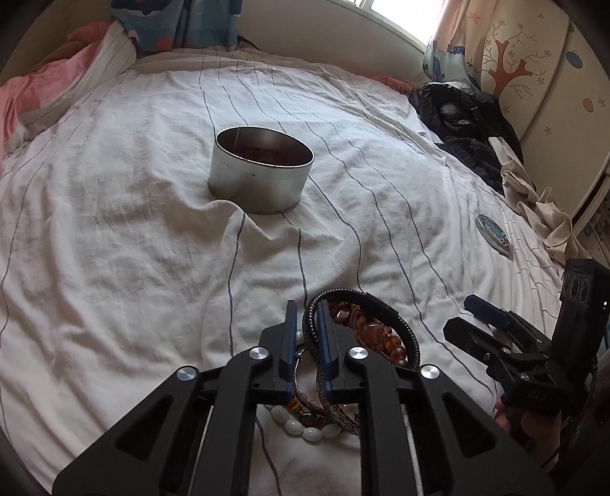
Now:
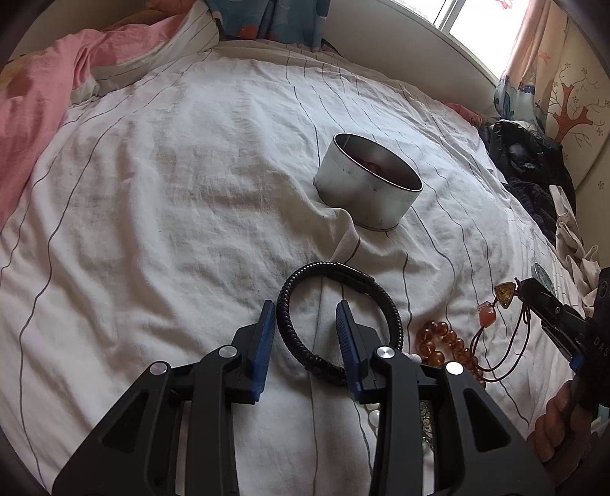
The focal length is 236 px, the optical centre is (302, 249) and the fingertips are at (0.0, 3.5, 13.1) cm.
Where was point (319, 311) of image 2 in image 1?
[205, 300]
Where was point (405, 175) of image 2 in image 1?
[301, 153]
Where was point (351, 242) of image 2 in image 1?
[234, 230]
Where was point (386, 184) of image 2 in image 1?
[263, 167]
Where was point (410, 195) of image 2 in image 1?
[293, 172]
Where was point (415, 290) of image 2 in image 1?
[313, 265]
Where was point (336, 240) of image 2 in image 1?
[218, 231]
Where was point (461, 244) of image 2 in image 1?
[371, 209]
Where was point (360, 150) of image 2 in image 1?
[252, 140]
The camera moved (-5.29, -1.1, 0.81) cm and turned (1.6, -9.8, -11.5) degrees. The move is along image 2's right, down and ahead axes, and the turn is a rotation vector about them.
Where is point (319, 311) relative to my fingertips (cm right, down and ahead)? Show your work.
Same point in image 1: (205, 300)
Lens distortion: too large to triangulate
Depth by eye: about 13.0 cm
Right of the camera = (x - centre x) * depth / focal length = (319 - 302) * 13.0 / 236 = 0.9 cm
Down from the camera = (y - centre y) * depth / focal length = (311 - 249) * 13.0 / 236 = 3.4 cm
From the fingertips = (right, down, depth) - fingertips = (0.9, 3.4, 13.0) - (0.0, 3.5, 13.1) = (0.9, -0.1, -0.1) cm
Between the fingers? yes
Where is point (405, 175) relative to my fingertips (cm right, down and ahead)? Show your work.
Same point in image 1: (301, 153)
Lens distortion: too large to triangulate
Depth by eye: about 22.5 cm
Right of the camera: about 10.8 cm
Down from the camera: about -7.9 cm
From the fingertips = (right, down, depth) - fingertips = (10.8, -7.9, 22.5) - (0.0, 3.5, 13.1) = (10.8, -11.4, 9.4) cm
Between the fingers? no
